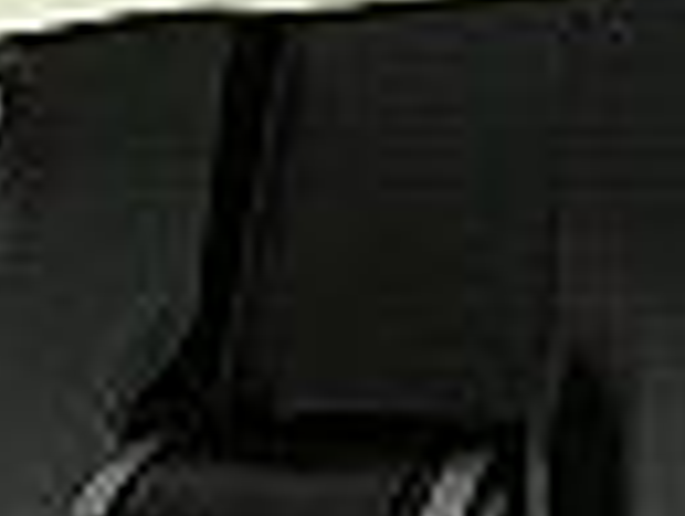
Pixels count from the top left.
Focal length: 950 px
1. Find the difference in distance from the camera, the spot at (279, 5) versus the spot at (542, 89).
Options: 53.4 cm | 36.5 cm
36.5 cm
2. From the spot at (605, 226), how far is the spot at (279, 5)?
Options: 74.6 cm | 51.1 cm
51.1 cm
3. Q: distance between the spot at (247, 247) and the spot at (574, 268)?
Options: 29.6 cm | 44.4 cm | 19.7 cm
19.7 cm
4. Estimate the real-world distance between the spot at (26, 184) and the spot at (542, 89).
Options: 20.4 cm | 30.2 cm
30.2 cm
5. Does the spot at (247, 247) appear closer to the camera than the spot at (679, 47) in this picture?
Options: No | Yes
No
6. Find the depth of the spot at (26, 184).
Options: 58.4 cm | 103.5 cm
58.4 cm
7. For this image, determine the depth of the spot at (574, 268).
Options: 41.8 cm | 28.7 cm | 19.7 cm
41.8 cm
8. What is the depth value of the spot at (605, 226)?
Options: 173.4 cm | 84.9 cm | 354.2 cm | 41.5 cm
41.5 cm
